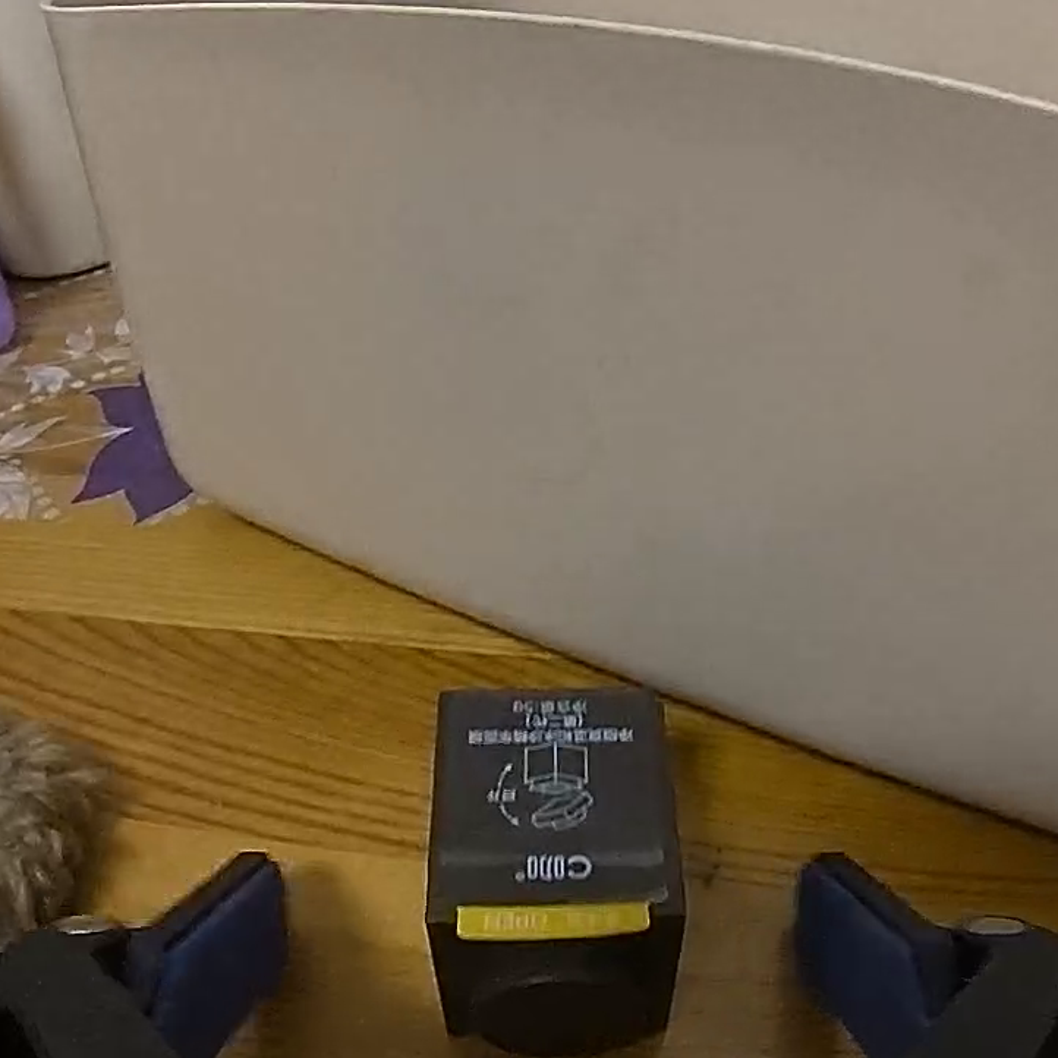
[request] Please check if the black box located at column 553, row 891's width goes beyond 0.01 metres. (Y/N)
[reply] Y
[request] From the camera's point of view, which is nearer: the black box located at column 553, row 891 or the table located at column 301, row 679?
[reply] black box
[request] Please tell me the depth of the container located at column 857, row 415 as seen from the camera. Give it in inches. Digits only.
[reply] 5.1
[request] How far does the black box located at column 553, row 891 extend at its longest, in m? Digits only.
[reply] 0.051
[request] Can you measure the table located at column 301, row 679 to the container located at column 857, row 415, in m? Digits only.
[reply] 0.119
